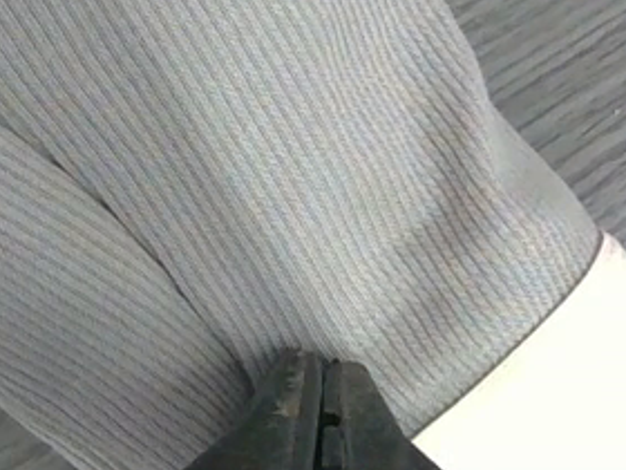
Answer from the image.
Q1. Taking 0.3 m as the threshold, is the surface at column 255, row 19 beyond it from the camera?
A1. No

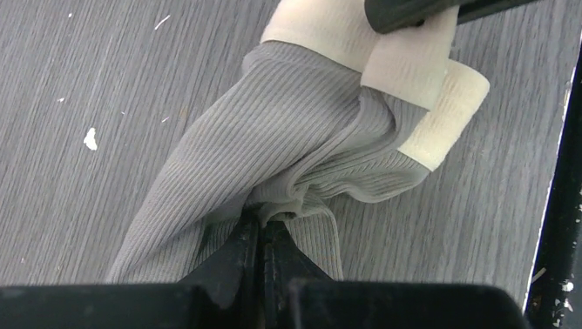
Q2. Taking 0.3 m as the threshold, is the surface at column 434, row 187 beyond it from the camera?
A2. No

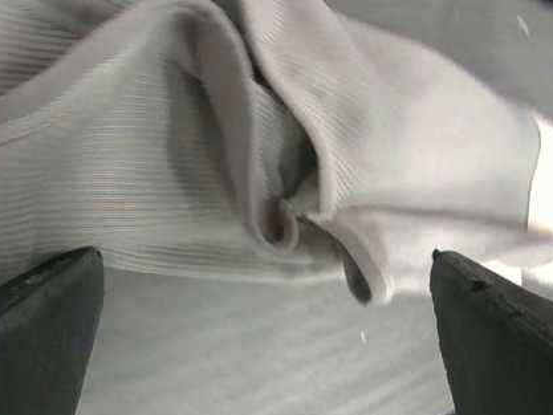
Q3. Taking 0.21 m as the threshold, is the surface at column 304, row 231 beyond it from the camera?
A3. No

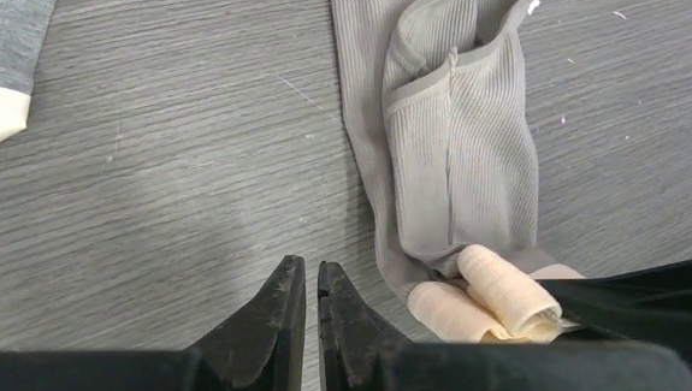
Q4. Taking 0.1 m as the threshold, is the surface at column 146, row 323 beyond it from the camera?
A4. Yes

